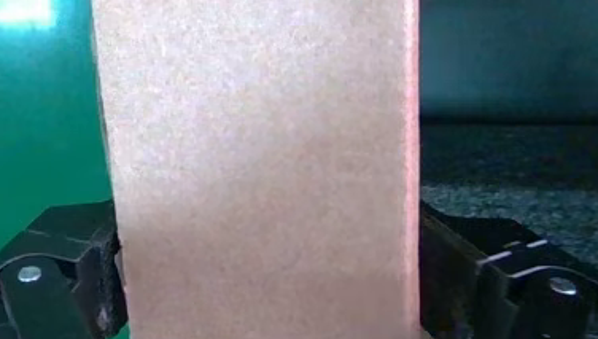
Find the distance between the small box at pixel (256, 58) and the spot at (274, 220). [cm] 3.1 cm
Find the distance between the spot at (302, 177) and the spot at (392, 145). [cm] 1.7 cm
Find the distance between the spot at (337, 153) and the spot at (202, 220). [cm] 2.9 cm
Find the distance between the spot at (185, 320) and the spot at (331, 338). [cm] 2.9 cm
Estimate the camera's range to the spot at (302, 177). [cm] 12.9 cm
